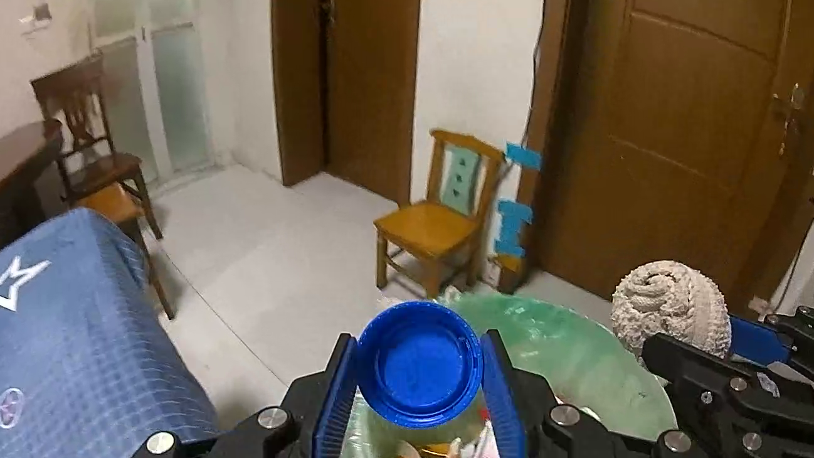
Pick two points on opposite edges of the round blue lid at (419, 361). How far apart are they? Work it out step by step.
True size ≈ 4.1 cm
Edges: (419, 300), (419, 429)
Apparent size = 429 - 300 = 129 px
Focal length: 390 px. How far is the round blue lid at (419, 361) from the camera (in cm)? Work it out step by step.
Distance from the camera = focal length × true size / apparent size = 390 × 4.1 / 129 = 12.4 cm
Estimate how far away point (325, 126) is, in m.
2.08
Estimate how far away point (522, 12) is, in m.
0.92
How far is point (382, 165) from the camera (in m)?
1.93
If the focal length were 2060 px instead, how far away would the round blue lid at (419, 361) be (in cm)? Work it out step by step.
Distance from the camera = focal length × true size / apparent size = 2060 × 4.1 / 129 = 65.5 cm
